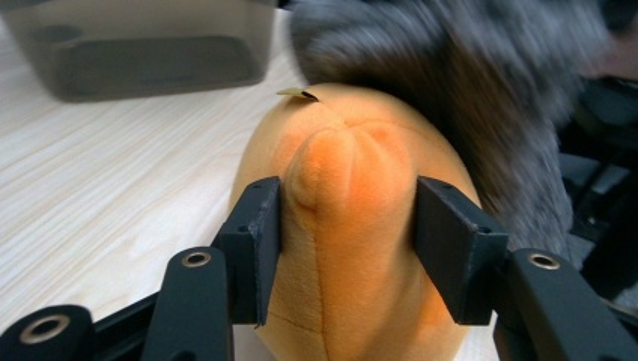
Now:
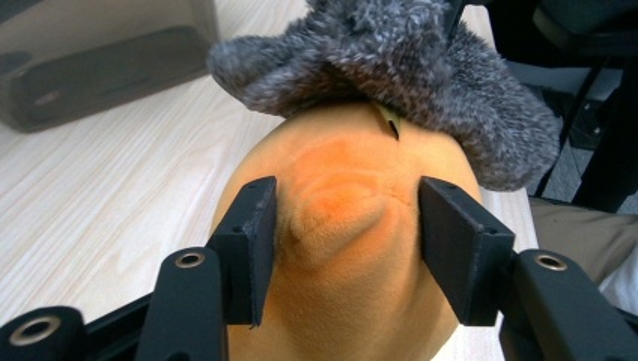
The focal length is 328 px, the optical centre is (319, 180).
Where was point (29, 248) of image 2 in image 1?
[44, 214]
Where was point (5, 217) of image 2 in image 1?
[26, 178]
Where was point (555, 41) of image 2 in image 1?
[584, 125]
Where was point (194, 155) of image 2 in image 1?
[226, 158]
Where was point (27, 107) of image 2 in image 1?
[75, 78]
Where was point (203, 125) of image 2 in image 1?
[239, 131]
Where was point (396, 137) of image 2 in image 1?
moved
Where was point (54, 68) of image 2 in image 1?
[113, 47]
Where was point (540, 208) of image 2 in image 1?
hidden
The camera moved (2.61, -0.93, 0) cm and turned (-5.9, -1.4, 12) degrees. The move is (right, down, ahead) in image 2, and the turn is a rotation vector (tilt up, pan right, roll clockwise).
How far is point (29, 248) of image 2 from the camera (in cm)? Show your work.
In image 1: (44, 214)
Lens distortion: small
Corrected for the turn = (44, 214) rotated by (5.9, 1.4, -12) degrees = (70, 234)
Disparity in x = 70 − 29 = 41 px
Pixels from centre = 70 − 319 = -249 px
Depth = (focal length × move right − pixels from centre × move ahead) / disparity = (328 × 2.61 − (-249) × 0) / 41 = (856.08 − 0) / 41 = 856.08 / 41 = 20.9 cm
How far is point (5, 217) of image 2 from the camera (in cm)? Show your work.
In image 1: (26, 178)
Lens distortion: small
Corrected for the turn = (26, 178) rotated by (5.9, 1.4, -12) degrees = (43, 204)
Disparity in x = 43 − 5 = 38 px
Pixels from centre = 43 − 319 = -276 px
Depth = (focal length × move right − pixels from centre × move ahead) / disparity = (328 × 2.61 − (-276) × 0) / 38 = (856.08 − 0) / 38 = 856.08 / 38 = 22.5 cm
